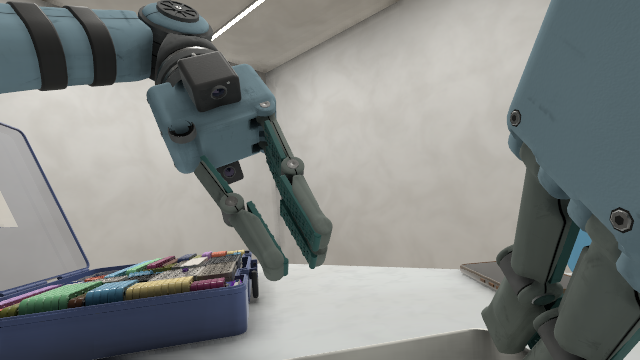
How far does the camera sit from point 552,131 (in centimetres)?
7.0

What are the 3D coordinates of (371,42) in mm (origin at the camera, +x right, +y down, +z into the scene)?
(494, -1318, 3171)

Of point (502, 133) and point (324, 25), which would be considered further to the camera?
point (324, 25)

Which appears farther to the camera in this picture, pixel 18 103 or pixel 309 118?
pixel 309 118

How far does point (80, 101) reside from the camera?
2.630 meters

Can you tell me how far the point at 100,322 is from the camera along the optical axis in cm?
28.0

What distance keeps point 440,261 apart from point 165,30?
2801 millimetres

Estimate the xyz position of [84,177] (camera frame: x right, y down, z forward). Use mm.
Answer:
(-1835, -19, 2578)

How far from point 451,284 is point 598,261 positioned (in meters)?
0.369

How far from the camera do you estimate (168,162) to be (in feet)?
10.155

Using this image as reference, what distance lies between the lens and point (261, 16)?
118.62 inches

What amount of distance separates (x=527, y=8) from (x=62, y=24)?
9.469ft

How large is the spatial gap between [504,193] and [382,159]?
1.054 meters

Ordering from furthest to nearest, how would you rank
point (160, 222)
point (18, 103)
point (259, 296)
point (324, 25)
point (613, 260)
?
point (324, 25)
point (160, 222)
point (18, 103)
point (259, 296)
point (613, 260)

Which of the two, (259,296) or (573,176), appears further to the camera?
(259,296)

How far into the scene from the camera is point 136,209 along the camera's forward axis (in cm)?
282.8

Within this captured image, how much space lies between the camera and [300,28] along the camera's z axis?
327.1 cm

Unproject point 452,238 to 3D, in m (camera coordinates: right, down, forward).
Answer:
(1.064, 0.470, 2.657)

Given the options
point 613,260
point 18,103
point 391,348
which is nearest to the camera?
point 613,260

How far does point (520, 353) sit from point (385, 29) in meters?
3.313

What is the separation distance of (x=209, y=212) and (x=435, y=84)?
2433 millimetres

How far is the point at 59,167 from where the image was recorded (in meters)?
2.468

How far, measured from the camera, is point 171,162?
3117 millimetres
